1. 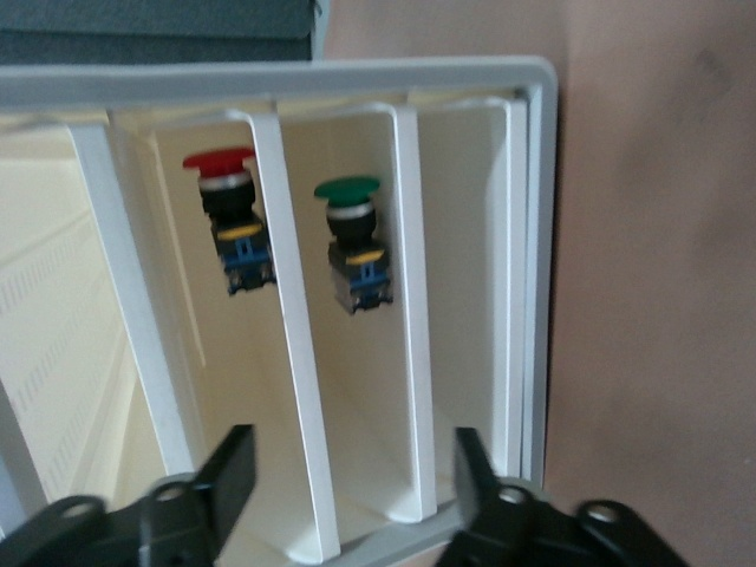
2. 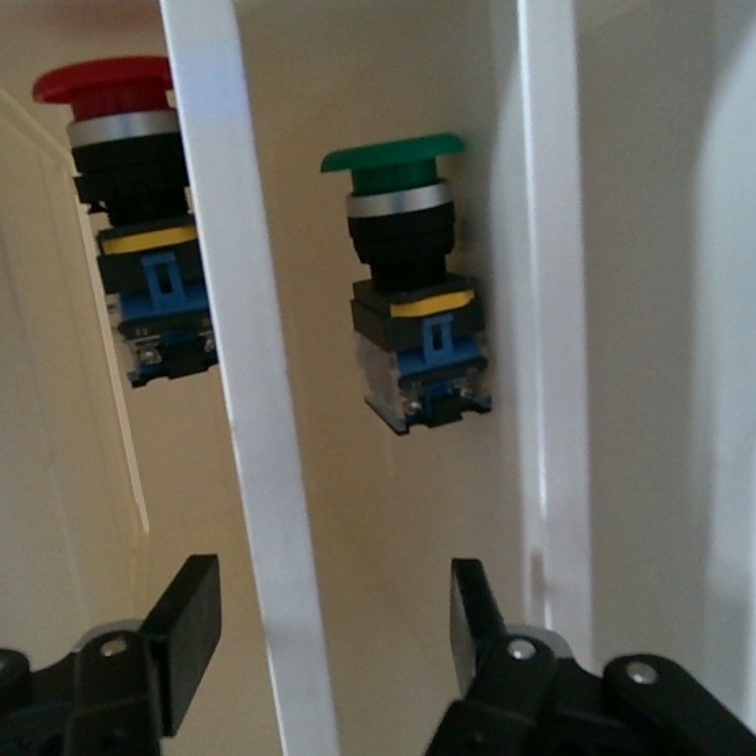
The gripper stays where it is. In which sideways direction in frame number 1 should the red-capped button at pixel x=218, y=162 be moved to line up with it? right
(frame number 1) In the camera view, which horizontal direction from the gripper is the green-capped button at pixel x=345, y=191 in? left
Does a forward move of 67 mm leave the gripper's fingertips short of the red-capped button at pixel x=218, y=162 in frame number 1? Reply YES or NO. YES
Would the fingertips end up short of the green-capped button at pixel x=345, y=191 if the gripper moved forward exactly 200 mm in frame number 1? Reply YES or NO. NO
